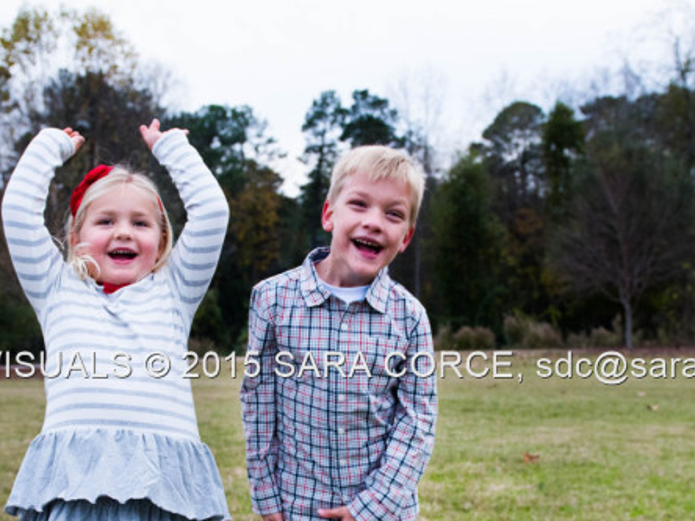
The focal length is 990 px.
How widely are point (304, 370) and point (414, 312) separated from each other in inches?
12.1

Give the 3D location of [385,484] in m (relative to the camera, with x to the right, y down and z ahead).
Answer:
(0.09, 0.52, 2.25)

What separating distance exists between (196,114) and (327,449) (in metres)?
25.3

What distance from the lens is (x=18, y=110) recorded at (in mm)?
26392

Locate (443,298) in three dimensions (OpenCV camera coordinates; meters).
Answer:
(3.03, 1.24, 31.67)

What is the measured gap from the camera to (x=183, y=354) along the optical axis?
7.52 ft

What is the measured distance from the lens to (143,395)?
2135 millimetres

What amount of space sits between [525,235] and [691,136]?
8.07m

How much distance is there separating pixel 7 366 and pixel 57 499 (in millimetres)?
24411

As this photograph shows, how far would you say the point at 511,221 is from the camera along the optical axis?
121ft

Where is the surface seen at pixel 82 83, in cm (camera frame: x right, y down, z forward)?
(-668, -439, 2531)

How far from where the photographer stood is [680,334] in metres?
31.6

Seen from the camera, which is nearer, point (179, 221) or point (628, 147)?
point (179, 221)

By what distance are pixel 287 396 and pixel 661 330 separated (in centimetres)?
3033

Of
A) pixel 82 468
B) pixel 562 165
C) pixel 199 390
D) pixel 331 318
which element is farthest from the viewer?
pixel 562 165

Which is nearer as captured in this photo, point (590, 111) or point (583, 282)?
point (583, 282)

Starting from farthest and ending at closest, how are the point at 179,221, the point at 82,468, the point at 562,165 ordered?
the point at 562,165, the point at 179,221, the point at 82,468

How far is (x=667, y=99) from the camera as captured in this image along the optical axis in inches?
1554

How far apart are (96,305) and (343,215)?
62 centimetres

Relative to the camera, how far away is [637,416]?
10824mm

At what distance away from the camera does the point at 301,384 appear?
2.36 meters

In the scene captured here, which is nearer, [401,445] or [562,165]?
[401,445]

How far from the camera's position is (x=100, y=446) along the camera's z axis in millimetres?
2048
